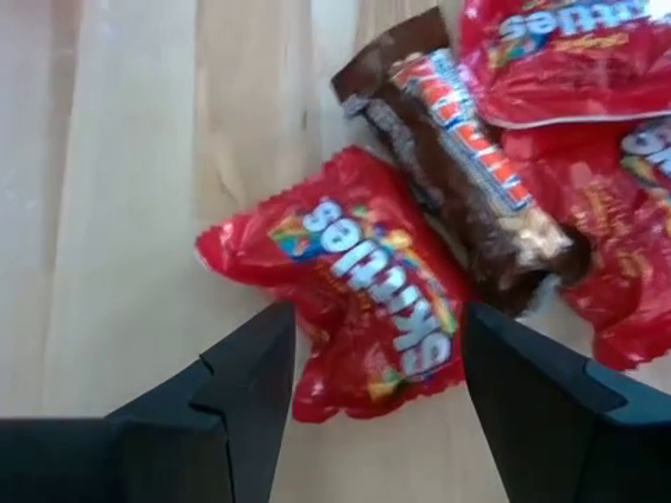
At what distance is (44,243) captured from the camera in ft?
0.48

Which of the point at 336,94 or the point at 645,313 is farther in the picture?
the point at 336,94

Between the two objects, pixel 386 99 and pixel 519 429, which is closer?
pixel 519 429

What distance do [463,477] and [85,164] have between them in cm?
15.2

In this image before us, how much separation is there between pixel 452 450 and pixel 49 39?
0.20m

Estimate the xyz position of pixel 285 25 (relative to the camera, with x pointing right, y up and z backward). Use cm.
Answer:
(-1.8, 8.2, -16.5)

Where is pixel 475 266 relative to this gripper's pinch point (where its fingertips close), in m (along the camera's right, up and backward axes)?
(0.024, 0.014, -0.011)

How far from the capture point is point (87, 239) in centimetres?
14.6

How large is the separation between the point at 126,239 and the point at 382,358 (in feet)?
0.29

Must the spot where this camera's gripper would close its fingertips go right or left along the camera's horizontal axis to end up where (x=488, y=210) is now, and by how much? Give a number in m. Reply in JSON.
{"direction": "right", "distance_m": 0.026}

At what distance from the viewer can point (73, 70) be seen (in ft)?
0.54

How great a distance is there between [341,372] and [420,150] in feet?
0.21

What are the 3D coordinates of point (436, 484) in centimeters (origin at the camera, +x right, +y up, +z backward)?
(2.7, -6.2, -12.0)

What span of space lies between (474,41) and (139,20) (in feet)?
0.40

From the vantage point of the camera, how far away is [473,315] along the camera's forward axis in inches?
3.89

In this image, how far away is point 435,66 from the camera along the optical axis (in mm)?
132

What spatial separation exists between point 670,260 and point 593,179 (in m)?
0.03

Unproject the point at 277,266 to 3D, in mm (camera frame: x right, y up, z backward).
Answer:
(-15, -4, -119)

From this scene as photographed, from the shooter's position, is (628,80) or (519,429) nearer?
(519,429)

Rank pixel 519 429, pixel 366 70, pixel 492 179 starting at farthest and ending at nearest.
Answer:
pixel 366 70
pixel 492 179
pixel 519 429

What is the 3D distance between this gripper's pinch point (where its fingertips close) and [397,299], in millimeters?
8

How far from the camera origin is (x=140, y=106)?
15.9 cm

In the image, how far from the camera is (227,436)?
59mm

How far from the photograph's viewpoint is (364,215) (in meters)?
0.12

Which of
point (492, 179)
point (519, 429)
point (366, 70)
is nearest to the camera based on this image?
point (519, 429)

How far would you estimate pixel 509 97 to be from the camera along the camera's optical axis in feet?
0.45

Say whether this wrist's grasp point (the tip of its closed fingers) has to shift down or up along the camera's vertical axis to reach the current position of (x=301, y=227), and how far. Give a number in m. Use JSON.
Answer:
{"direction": "up", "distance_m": 0.024}
